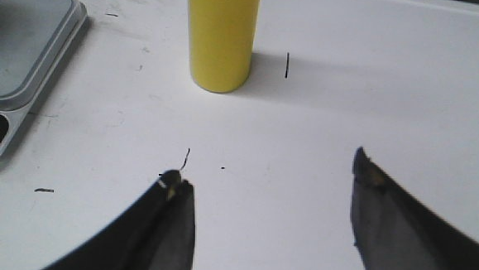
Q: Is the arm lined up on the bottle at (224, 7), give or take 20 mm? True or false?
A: False.
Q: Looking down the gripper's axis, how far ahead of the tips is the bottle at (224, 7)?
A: I'd say 22.3 cm.
